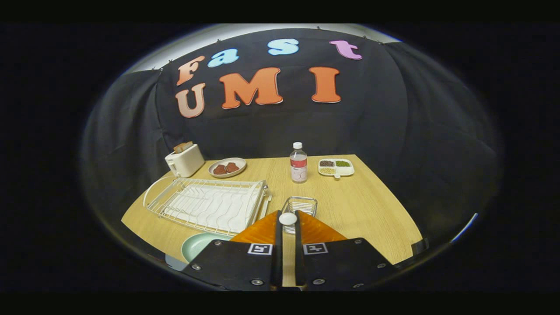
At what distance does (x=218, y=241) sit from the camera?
0.235 feet

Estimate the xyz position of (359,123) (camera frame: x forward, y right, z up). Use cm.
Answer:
(65.1, 39.7, 23.8)

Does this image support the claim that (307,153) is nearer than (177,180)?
No

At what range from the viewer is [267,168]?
2.177 feet

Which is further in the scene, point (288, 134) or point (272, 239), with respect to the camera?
point (288, 134)

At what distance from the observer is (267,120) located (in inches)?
27.37

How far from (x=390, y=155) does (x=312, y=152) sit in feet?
1.648

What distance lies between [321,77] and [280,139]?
428 mm

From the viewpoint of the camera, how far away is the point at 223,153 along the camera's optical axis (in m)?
0.816

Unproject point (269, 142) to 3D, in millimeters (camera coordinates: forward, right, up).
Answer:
(755, -79, 128)

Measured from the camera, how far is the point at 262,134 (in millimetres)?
735

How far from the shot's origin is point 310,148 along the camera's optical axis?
0.756 m

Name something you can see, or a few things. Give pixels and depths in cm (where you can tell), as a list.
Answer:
- white toaster (184,160): 57.8 cm
- wooden table (359,206): 38.4 cm
- pale green plate (197,245): 26.1 cm
- white dish rack (210,203): 43.2 cm
- clear bottle (299,162)
- white spoon (288,218)

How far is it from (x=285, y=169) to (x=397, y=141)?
2.262ft

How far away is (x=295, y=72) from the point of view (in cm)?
55.3

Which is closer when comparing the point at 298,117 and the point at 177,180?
the point at 177,180

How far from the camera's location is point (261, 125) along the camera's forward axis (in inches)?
27.91

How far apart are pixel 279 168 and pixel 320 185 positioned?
0.714ft
